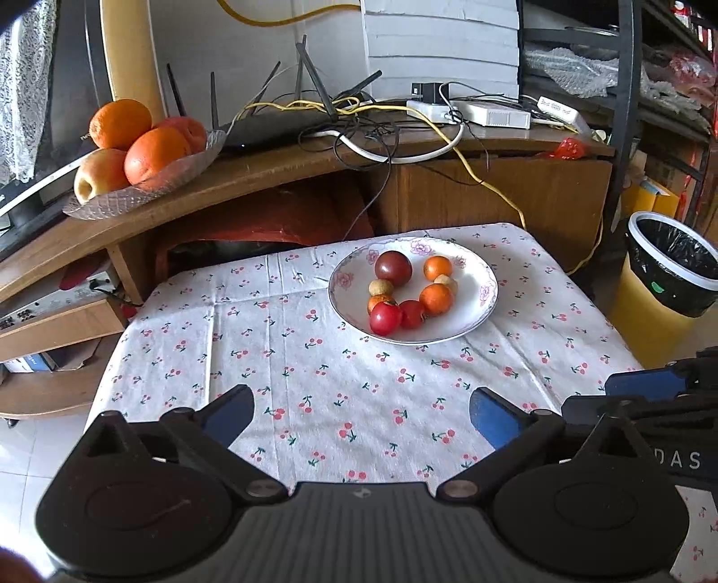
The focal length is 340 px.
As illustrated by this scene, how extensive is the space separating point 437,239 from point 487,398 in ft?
1.044

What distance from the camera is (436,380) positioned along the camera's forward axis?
0.973 feet

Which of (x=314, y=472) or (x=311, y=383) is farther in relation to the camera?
(x=311, y=383)

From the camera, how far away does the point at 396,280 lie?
1.229 feet

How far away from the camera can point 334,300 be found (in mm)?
346

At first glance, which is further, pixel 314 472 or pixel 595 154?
pixel 595 154

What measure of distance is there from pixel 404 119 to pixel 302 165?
330 mm

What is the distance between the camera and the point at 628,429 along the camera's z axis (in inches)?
2.67

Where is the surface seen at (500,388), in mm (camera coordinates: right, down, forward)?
(127, 70, 280)

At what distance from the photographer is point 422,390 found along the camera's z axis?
292mm

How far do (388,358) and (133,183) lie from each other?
35.2cm

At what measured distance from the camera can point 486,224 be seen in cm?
47.7

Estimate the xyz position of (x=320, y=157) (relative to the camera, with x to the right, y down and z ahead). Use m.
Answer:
(-0.049, -0.186, 0.374)

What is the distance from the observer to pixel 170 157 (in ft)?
0.990

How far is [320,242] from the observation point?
48.1cm

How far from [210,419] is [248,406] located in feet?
0.106

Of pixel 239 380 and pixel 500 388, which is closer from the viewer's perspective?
pixel 500 388
